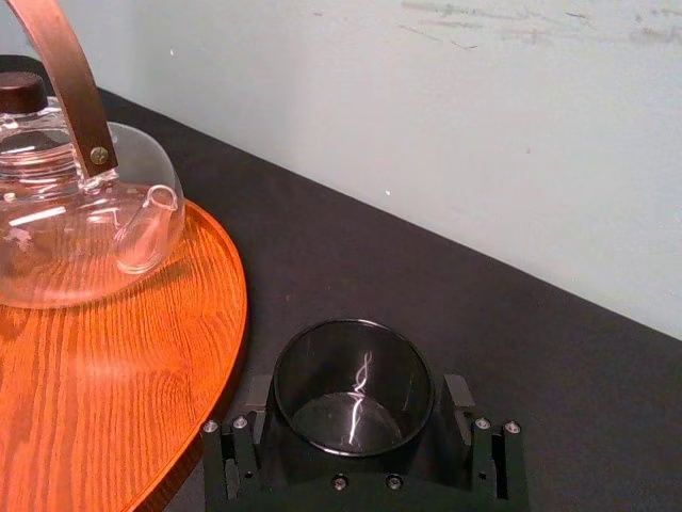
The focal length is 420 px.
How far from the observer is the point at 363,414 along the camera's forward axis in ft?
0.670

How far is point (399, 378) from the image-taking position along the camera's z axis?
0.195 meters

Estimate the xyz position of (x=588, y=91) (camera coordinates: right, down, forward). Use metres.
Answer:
(0.150, -0.105, 0.253)

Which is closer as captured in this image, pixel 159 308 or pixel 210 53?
pixel 159 308

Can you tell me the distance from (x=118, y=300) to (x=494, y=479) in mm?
241

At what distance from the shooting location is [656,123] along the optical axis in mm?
241

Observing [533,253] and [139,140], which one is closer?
[139,140]

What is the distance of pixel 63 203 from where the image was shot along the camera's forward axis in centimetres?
22.8

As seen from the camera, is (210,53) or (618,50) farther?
(210,53)

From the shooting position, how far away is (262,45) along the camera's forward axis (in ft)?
1.251

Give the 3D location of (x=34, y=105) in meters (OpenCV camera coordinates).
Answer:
(-0.173, -0.088, 0.233)

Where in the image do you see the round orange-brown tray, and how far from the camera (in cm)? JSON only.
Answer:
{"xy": [118, 374], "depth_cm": 22.8}

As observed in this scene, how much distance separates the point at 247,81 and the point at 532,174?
0.282 m

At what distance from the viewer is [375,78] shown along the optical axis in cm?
33.1

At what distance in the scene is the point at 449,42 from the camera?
0.942 feet

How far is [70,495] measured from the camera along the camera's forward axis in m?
0.181

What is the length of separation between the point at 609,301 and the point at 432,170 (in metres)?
0.164

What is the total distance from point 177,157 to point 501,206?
32.7 cm

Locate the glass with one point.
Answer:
(354, 388)
